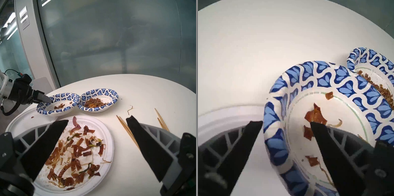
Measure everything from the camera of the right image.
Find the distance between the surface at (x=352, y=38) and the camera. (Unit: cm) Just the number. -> 33.4
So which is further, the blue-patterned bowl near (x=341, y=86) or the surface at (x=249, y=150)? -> blue-patterned bowl near (x=341, y=86)
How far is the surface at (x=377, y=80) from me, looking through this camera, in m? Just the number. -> 0.274
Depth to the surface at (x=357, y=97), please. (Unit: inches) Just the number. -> 7.3
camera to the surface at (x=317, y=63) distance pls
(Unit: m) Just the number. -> 0.165
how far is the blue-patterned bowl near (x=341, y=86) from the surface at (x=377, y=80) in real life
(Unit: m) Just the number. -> 0.153
